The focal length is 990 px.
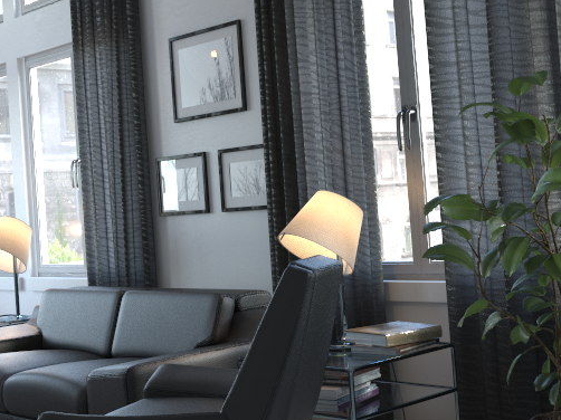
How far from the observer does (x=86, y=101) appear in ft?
19.2

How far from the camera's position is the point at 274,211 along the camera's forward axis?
470cm

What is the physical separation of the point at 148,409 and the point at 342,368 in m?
0.68

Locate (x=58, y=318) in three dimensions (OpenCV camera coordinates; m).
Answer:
(-1.12, 0.55, 5.05)

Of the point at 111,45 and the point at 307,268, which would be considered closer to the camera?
the point at 307,268

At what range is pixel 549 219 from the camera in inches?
125

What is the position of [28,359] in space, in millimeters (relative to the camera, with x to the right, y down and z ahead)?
(-1145, 676, 4543)

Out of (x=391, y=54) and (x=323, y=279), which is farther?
(x=391, y=54)

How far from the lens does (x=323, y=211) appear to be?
12.4 feet

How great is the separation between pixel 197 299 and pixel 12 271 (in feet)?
6.42

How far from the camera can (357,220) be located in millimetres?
3836

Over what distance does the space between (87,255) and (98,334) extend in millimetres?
1250

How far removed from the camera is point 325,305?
9.56ft

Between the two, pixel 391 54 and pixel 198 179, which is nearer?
pixel 391 54

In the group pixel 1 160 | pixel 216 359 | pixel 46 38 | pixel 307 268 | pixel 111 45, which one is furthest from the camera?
pixel 1 160

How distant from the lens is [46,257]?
6617 millimetres

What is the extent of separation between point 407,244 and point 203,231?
134 cm

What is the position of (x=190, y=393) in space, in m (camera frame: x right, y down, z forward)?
(-0.30, 0.62, 3.37)

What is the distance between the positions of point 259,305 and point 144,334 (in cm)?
57

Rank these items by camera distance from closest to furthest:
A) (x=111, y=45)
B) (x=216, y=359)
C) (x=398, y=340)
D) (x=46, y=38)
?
1. (x=398, y=340)
2. (x=216, y=359)
3. (x=111, y=45)
4. (x=46, y=38)

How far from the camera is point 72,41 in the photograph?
6.19 metres

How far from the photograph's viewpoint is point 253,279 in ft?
16.6

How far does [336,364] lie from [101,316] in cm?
167
